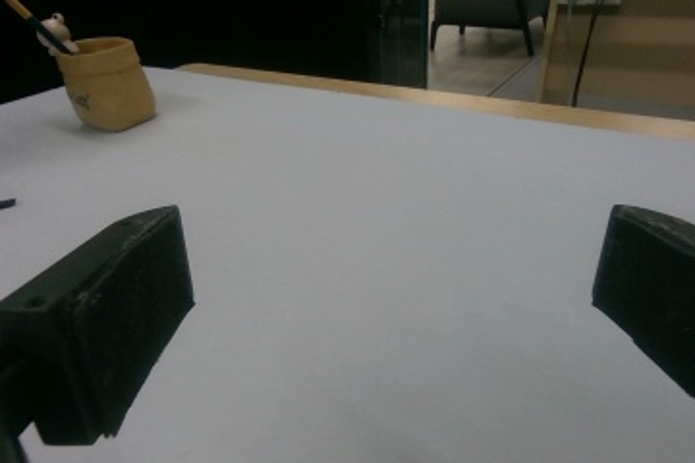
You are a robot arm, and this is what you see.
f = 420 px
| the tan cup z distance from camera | 406 mm |
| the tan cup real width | 73 mm |
